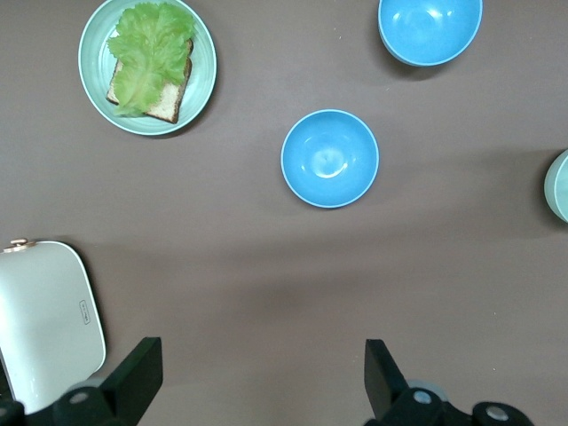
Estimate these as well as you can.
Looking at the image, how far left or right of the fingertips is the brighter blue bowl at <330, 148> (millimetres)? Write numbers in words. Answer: Right: seventy-four millimetres.
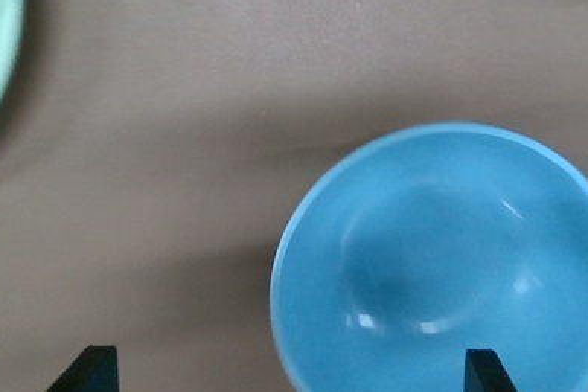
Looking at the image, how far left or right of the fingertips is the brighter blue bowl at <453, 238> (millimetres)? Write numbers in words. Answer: Right: sixty-four millimetres.
